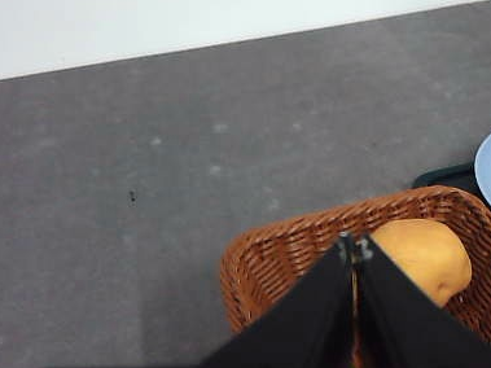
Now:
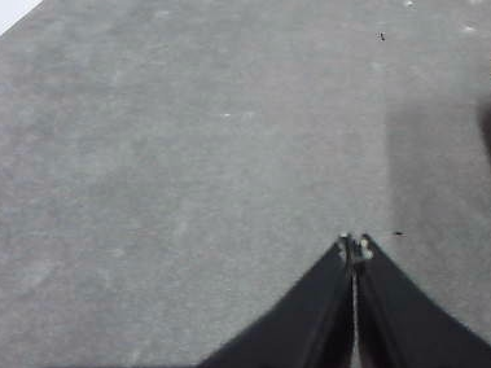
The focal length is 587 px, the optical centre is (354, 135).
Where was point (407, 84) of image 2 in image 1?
[159, 258]
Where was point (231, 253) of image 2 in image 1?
out of view
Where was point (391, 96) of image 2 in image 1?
[144, 278]
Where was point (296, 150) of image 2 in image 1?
out of view
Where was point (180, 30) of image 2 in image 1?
out of view
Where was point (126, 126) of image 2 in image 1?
out of view
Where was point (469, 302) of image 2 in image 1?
out of view
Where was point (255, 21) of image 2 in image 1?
out of view
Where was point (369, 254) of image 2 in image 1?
on the gripper
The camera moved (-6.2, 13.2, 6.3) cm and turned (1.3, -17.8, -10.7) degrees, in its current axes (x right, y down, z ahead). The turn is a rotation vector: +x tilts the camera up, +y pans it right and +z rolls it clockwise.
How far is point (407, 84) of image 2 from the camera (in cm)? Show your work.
Match in image 1: (159, 258)
Lens distortion: small
With the camera's turn undone = (159, 258) rotated by (-1.3, 17.8, 10.7) degrees = (327, 245)
Parallax in y = 245 − 84 = 161 px
Pixels from centre = 245 − 135 = 110 px
Depth = (focal length × move down − pixels from centre × move ahead) / parallax = (587 × 13.2 − 110 × 6.3) / 161 = (7748.4 − 693) / 161 = 7055.4 / 161 = 43.8 cm
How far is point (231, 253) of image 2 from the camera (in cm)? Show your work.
Match in image 1: out of view, so can't triangulate
Estimated depth ≈ 29.8 cm
